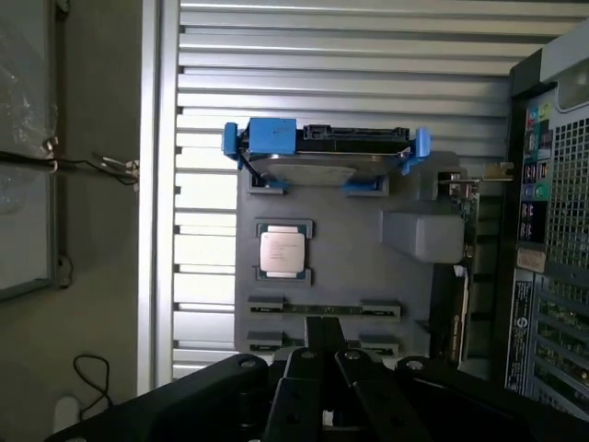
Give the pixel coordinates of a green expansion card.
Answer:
[465, 276]

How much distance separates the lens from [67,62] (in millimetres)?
1171

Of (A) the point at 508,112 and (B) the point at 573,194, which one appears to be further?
(A) the point at 508,112

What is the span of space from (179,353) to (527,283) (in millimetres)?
352

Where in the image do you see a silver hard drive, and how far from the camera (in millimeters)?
(322, 157), 210 millimeters

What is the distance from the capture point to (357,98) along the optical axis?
0.359 meters

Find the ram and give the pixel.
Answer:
[322,309]

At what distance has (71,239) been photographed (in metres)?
1.206

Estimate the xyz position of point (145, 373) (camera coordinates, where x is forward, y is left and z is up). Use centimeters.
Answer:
(37.3, 15.3, -15.4)

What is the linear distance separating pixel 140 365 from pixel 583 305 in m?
0.408

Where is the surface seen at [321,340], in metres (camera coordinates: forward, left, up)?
(0.129, -0.010, -0.041)

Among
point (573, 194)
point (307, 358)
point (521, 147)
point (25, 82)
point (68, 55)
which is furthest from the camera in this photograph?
point (68, 55)

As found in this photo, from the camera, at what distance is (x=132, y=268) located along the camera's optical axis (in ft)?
3.952

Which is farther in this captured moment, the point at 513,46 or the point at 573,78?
the point at 513,46

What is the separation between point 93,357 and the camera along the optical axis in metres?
1.227

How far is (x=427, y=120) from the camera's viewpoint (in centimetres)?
35.8

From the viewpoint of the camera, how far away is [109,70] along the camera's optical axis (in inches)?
46.00

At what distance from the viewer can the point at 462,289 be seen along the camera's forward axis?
0.282 metres

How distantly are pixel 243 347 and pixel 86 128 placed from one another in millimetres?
1121

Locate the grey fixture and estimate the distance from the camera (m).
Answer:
[379,308], 0.339 m

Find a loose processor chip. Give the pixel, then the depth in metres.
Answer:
(282, 251), 0.344 metres

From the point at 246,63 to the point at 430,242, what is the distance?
25.9 cm
